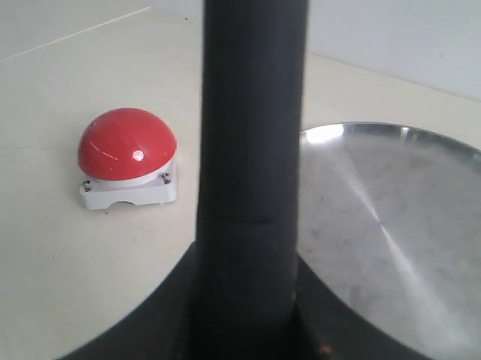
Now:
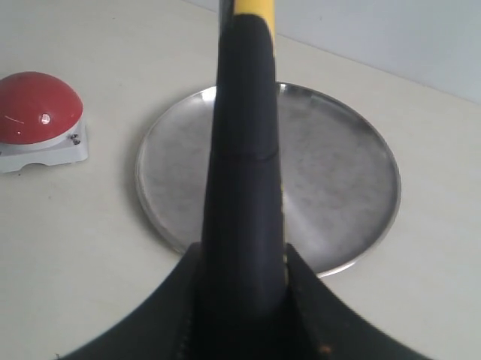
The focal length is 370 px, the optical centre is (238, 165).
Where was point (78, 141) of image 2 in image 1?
[169, 180]
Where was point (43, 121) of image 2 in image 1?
[137, 157]
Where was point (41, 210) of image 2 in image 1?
[123, 253]
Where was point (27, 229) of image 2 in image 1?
[107, 274]
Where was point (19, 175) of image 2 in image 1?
[106, 213]
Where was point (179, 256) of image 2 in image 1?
hidden
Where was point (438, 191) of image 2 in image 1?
out of view
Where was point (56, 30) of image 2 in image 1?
[157, 73]
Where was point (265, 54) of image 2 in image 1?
moved
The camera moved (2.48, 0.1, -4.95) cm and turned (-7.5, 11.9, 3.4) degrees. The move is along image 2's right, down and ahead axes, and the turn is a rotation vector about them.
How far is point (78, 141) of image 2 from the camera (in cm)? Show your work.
Same point in image 1: (169, 180)
Lens distortion: small
Corrected for the turn = (169, 180) rotated by (7.5, -11.9, -3.4) degrees = (84, 137)
Parallax in x = 84 − 78 = 6 px, too small to triangulate
Estimated depth ≈ 36.6 cm
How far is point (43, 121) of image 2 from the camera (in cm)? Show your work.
Same point in image 1: (137, 157)
Lens distortion: small
Corrected for the turn = (137, 157) rotated by (7.5, -11.9, -3.4) degrees = (45, 114)
Parallax in y = 114 − 121 = -7 px, too small to triangulate
Estimated depth ≈ 34.4 cm
